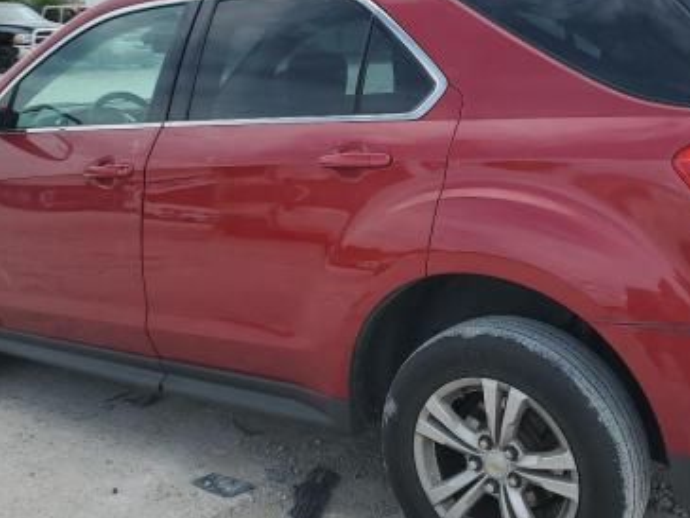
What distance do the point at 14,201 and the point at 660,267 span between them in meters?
2.49

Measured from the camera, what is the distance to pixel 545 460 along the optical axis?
102 inches

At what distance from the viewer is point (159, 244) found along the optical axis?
332 centimetres

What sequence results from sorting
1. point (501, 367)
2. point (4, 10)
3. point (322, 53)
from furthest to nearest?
point (4, 10), point (322, 53), point (501, 367)

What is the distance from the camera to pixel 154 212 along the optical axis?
332 centimetres

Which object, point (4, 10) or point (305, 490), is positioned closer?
point (305, 490)

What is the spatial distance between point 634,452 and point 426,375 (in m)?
0.58

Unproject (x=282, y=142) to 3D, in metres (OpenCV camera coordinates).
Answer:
(-0.19, -0.35, 2.99)

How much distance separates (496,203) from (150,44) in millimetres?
1590

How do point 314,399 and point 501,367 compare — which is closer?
point 501,367

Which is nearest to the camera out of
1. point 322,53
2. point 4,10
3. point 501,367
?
point 501,367

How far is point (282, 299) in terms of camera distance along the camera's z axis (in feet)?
10.0

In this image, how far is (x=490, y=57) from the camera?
8.74ft

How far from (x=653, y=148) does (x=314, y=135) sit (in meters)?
1.01

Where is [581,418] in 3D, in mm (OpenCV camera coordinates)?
(583, 393, 2469)

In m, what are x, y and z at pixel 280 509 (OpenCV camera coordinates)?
(-0.21, 0.81, 3.32)

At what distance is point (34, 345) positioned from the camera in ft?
13.0

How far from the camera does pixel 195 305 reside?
3.29 meters

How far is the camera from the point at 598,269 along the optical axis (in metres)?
2.40

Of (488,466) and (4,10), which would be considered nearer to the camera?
(488,466)

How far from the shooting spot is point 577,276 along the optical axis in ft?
7.98

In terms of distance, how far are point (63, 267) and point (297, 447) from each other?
108cm

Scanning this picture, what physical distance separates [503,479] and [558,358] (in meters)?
0.40
